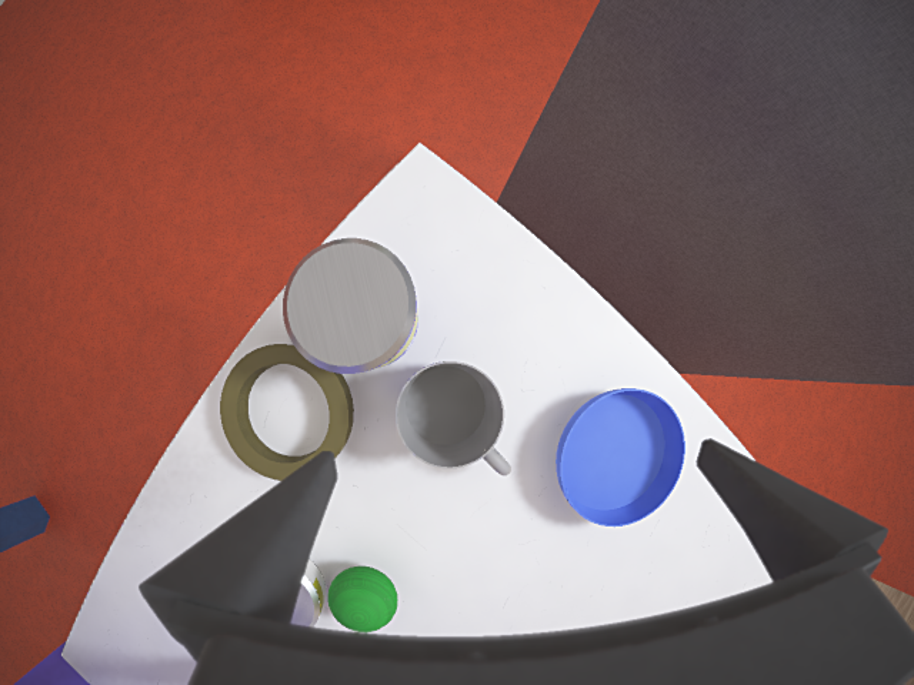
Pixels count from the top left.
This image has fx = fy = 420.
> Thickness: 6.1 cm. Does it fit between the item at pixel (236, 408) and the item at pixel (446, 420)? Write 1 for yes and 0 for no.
0
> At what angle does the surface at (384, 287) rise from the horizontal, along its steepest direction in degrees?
0
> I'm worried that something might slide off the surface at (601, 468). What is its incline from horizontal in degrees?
0
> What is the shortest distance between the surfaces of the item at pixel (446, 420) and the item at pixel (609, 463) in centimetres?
3.9
